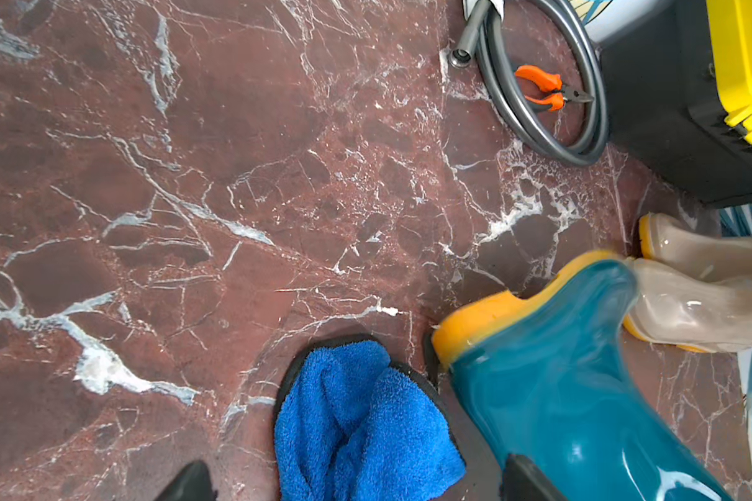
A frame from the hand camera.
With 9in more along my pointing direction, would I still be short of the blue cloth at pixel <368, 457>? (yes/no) No.
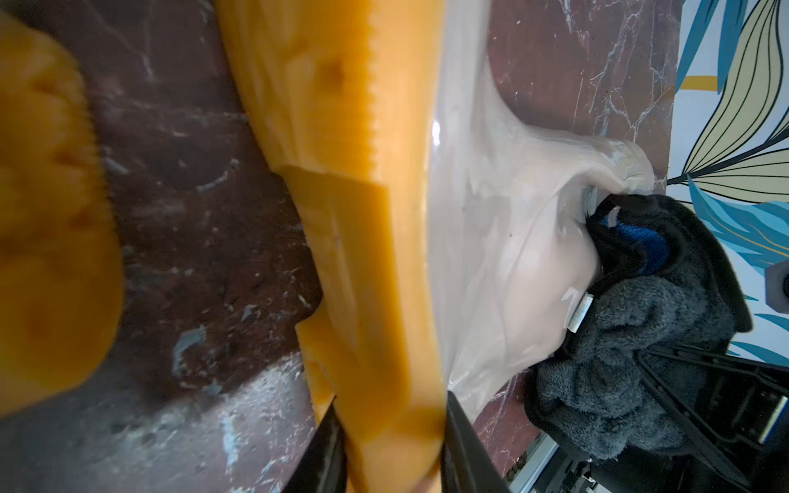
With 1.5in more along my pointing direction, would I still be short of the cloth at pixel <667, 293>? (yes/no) Yes.
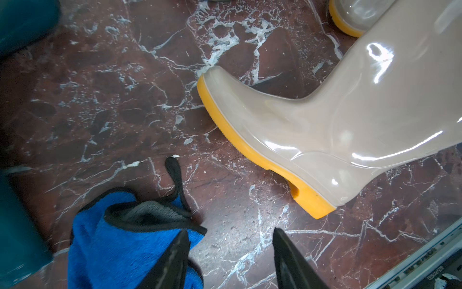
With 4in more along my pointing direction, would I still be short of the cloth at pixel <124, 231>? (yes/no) No.
